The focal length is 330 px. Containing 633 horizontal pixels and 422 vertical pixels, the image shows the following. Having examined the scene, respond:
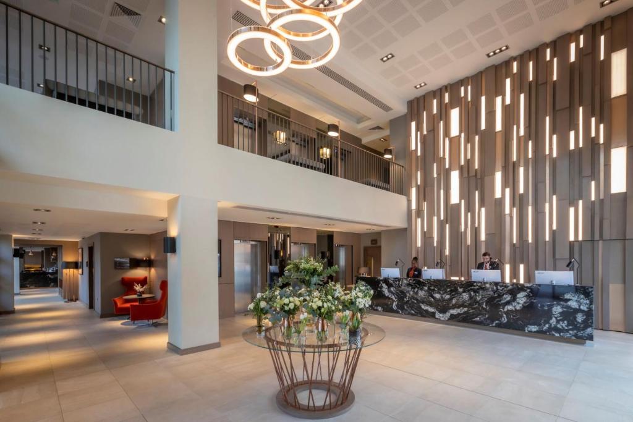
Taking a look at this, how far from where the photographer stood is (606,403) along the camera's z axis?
12.8ft

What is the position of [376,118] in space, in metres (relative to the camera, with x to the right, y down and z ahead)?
(2.24, -3.44, 12.40)

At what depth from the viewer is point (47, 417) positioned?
3662 millimetres

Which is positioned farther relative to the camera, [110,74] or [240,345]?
[110,74]

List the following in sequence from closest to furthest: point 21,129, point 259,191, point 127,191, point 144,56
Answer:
point 21,129 → point 127,191 → point 259,191 → point 144,56

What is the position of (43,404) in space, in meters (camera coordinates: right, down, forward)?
(-3.26, 2.31, 3.99)

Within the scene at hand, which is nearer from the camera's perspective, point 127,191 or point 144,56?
point 127,191

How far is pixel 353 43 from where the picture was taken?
866 cm

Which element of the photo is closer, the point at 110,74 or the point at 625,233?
the point at 625,233

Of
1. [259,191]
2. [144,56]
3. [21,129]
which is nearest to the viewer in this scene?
[21,129]

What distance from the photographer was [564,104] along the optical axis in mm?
8227

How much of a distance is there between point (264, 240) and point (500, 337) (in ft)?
22.4

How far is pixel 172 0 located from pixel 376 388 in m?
7.45

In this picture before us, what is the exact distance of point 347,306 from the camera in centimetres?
370

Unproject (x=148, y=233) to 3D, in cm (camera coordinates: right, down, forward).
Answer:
(-541, 73, 1072)

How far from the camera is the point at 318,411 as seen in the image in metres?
3.58

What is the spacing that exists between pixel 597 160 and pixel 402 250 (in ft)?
19.4

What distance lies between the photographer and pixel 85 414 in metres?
3.73

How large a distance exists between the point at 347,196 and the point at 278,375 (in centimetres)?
605

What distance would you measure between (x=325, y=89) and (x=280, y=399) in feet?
29.2

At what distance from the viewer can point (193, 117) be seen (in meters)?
6.13

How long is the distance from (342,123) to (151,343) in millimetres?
9842

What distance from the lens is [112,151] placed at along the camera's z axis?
507cm
